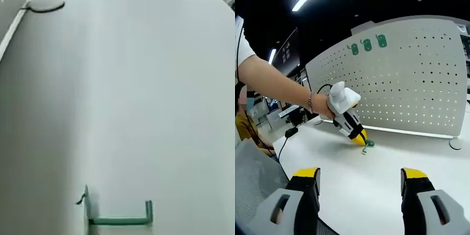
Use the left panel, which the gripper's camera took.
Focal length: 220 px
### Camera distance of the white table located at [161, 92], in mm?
It's roughly 191 mm from the lens.

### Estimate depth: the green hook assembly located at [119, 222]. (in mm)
Somewhere near 123 mm.

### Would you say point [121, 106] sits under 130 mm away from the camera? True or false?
false

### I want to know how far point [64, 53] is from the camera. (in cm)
21.3 cm from the camera.

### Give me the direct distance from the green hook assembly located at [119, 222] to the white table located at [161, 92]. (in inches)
They're about 4.5 in apart.

